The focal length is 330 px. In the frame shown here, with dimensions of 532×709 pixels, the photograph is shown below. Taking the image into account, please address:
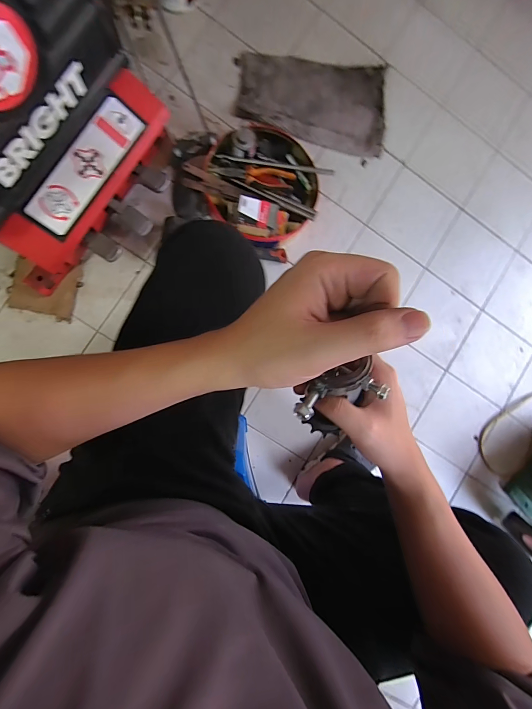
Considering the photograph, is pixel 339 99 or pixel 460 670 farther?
pixel 339 99

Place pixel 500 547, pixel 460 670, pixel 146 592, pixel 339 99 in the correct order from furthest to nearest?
1. pixel 339 99
2. pixel 500 547
3. pixel 460 670
4. pixel 146 592

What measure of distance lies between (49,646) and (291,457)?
0.720 metres

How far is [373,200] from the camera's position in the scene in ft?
2.761

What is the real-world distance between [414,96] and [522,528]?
1107 mm

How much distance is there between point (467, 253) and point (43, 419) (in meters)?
0.994

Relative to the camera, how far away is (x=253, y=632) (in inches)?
7.10

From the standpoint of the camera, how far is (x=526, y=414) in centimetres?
89.1

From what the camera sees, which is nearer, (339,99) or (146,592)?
(146,592)

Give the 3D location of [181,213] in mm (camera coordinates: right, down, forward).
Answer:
(-204, -338, 781)

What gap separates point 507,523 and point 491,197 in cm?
85.1

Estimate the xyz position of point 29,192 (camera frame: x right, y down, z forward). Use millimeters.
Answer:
(-362, -249, 499)

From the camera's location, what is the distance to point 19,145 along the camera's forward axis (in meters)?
0.432

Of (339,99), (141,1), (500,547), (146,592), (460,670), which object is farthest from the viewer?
(339,99)

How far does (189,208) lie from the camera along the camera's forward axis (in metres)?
0.779

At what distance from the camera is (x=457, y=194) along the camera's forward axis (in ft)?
2.888

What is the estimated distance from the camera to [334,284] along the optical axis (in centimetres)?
17.0

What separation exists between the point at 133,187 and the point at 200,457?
680 mm

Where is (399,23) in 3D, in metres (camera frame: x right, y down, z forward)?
(0.357, -0.887, 0.871)

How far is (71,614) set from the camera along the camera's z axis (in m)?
0.136

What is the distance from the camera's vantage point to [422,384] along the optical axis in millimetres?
843

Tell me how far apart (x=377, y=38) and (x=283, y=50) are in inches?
10.18

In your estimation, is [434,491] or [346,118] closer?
[434,491]
